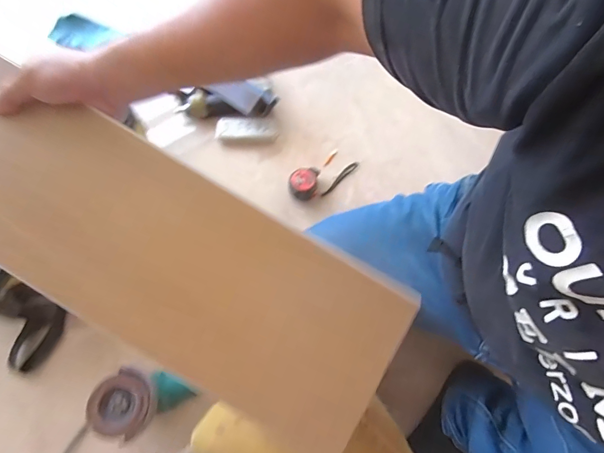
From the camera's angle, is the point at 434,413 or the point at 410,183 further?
the point at 410,183

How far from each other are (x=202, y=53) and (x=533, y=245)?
307 millimetres

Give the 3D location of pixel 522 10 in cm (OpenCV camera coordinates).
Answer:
(10.1, -9.9, 16.4)

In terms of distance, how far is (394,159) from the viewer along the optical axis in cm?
83.9

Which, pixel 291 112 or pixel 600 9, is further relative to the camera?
pixel 291 112

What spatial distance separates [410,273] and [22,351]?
0.716 m

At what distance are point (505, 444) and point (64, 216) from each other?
60.8 centimetres

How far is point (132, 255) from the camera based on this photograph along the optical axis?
14.15 inches

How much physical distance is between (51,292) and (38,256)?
40mm

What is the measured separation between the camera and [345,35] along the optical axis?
320 mm

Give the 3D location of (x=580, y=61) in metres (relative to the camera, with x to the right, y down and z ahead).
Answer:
(0.110, -0.065, 0.141)

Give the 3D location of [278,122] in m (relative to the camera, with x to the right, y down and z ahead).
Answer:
(-0.056, -0.252, 0.862)

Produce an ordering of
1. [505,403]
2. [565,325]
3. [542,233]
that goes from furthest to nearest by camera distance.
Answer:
1. [505,403]
2. [565,325]
3. [542,233]

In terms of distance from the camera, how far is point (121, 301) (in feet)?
1.129

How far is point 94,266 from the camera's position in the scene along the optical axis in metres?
0.354

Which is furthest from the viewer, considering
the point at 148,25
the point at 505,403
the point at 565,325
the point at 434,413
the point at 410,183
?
the point at 148,25

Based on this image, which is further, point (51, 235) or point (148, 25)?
point (148, 25)

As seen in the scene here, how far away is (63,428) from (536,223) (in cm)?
78.2

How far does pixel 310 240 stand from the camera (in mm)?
362

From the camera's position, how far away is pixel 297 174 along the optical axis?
784mm

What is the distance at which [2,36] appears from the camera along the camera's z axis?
1.443 meters

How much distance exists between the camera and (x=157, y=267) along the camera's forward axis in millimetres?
357

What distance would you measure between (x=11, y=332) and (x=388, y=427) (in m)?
0.743
